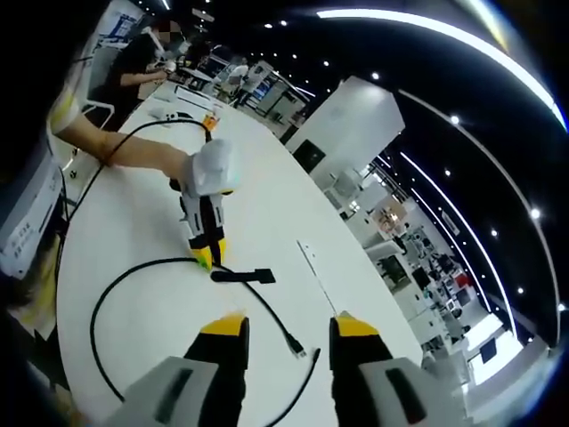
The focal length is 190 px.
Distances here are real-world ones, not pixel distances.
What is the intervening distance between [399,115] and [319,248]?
3310 millimetres

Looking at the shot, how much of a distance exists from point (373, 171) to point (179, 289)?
5864 millimetres

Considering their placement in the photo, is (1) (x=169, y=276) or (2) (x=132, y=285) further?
(1) (x=169, y=276)

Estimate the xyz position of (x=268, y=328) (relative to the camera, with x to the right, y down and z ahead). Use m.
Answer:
(-0.029, 0.204, 0.286)

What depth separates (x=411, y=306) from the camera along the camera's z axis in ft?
5.401

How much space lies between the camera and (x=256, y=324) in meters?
0.278

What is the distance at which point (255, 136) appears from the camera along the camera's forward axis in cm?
122.3

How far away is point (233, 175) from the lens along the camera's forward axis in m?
0.252

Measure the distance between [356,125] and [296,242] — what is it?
2.678 m

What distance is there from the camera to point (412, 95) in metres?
1.910

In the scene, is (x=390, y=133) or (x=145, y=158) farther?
(x=390, y=133)

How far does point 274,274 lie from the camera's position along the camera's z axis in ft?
1.323

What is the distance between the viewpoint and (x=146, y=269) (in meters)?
0.215

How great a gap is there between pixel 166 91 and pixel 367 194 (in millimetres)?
2434

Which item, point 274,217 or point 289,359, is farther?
point 274,217

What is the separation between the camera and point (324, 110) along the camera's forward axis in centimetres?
294.0

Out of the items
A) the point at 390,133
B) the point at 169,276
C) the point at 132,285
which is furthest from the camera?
the point at 390,133

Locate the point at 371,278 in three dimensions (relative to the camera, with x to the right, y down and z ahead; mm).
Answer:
(420, 311, 791)

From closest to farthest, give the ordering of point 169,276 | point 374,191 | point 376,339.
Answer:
point 376,339
point 169,276
point 374,191

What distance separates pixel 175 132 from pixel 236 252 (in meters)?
0.517

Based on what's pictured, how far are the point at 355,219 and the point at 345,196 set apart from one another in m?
0.375

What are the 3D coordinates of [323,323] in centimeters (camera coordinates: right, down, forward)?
(9.2, 25.8, 37.9)

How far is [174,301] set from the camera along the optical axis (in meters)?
0.215
